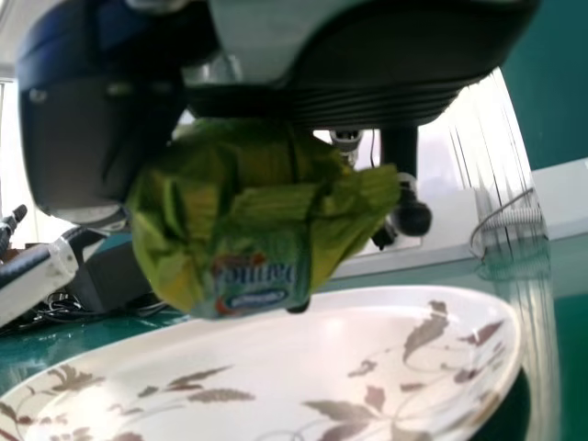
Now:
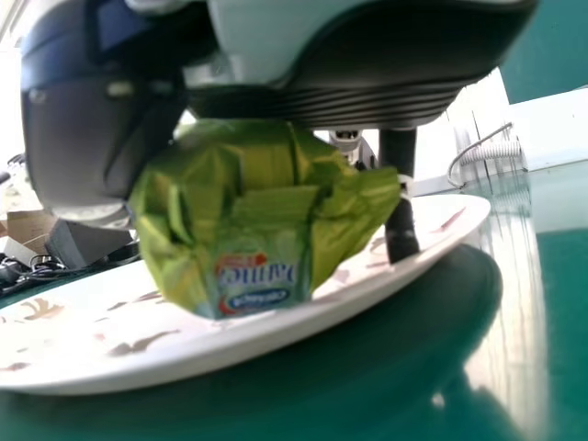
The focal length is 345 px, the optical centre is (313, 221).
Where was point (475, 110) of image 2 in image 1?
[496, 175]
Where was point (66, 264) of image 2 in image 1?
[83, 303]
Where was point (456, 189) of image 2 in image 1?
[477, 259]
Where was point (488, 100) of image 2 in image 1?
[510, 165]
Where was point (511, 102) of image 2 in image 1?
[533, 168]
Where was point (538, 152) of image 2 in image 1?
[561, 218]
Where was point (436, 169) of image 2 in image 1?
[458, 236]
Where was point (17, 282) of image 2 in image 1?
[34, 320]
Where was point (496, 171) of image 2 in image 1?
[517, 236]
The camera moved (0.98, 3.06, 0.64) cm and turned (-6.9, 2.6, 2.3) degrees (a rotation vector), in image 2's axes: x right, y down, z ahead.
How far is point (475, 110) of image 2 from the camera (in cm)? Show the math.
Same point in image 1: (496, 175)
Lens distortion: too large to triangulate
Estimated depth ≈ 51.5 cm
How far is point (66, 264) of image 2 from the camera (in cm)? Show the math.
Same point in image 1: (83, 303)
Lens distortion: too large to triangulate
Estimated depth ≈ 56.3 cm
